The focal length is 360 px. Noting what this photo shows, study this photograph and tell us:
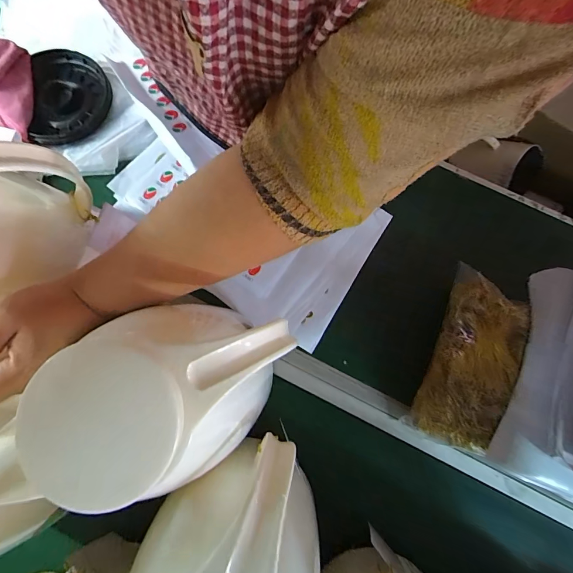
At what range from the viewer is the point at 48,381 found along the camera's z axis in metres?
0.199

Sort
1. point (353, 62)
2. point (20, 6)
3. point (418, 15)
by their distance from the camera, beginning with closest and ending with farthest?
1. point (418, 15)
2. point (353, 62)
3. point (20, 6)

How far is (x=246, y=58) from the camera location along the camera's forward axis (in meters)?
0.231

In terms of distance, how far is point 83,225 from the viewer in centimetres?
36.5

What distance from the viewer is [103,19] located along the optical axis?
52.9 centimetres

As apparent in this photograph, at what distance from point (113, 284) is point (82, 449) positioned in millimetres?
120

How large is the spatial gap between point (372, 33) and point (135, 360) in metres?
0.209

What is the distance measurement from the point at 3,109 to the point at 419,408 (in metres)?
0.647

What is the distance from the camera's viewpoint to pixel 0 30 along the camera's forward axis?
0.533m

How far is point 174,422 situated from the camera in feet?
0.629

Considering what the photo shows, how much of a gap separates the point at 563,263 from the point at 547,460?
216 millimetres

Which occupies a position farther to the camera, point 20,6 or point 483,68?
point 20,6

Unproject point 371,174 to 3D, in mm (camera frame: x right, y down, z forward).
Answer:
(53, -70, 222)

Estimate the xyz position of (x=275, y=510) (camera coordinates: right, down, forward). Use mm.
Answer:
(-7, 142, 226)

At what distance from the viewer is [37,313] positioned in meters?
0.261

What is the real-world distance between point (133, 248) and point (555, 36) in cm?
26.6

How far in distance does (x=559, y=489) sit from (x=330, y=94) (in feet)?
1.488

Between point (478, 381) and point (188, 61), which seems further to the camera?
point (478, 381)

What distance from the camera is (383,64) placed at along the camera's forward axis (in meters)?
0.169

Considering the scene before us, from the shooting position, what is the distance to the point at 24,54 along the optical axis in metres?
0.483

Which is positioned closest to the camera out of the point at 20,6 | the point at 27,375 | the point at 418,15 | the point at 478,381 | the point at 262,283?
the point at 418,15

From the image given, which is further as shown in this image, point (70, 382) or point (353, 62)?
point (70, 382)

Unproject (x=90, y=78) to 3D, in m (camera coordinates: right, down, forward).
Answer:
(-0.285, -0.302, 0.517)
